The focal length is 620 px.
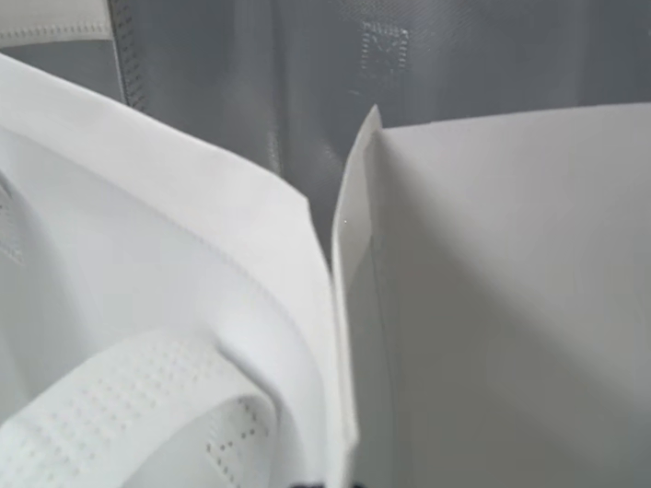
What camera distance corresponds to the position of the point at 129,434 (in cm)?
10.4

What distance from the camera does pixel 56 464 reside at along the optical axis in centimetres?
10.1

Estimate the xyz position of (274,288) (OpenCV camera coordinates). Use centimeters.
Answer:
(-0.8, 0.6, 10.3)

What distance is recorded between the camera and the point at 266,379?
0.362ft

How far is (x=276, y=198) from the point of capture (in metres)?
0.098

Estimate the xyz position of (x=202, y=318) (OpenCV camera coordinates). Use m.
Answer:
(-0.024, 0.013, 0.121)

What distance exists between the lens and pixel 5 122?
5.65 inches

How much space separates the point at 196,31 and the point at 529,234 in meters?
0.180

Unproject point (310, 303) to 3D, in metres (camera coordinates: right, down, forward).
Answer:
(-0.002, 0.008, 0.094)

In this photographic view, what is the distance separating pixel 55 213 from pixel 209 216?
5.7cm

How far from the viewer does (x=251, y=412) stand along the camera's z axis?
11.4 centimetres

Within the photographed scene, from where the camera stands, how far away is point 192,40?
0.254m

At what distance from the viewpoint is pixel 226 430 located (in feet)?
0.393

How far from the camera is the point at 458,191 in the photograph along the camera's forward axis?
11.9 centimetres

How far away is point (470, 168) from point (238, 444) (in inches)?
2.54
